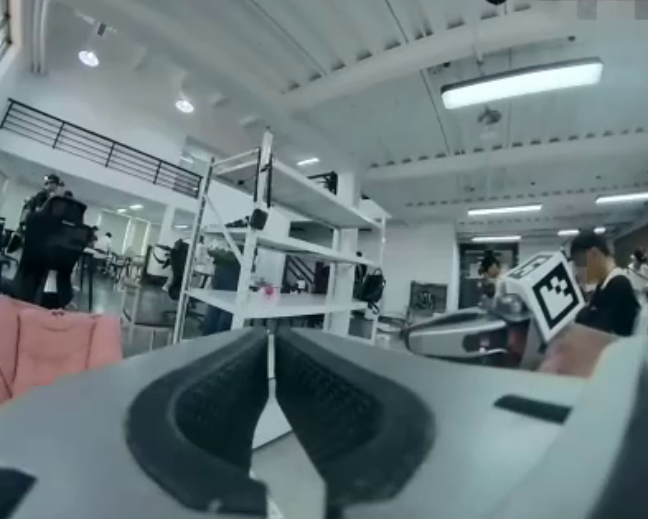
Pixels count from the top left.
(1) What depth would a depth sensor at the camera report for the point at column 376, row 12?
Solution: 1.15 m.
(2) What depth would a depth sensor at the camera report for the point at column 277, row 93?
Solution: 1.96 m.
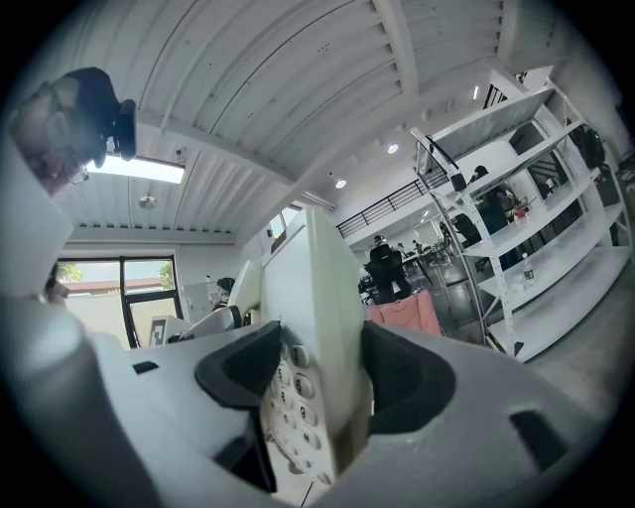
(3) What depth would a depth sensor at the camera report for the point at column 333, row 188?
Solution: 7.34 m.
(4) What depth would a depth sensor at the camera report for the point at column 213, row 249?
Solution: 2.62 m.
